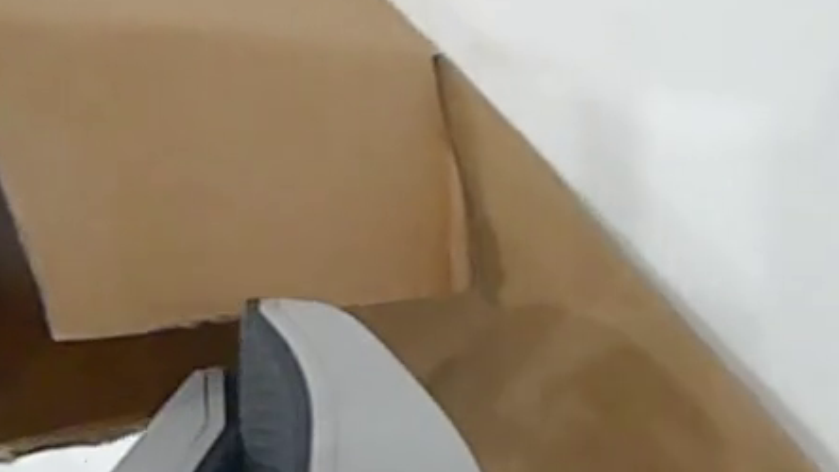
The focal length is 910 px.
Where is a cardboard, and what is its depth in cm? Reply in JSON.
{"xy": [84, 101], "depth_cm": 10.7}
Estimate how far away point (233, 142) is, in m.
0.118
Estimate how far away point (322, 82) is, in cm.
12.6
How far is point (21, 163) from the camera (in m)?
0.103
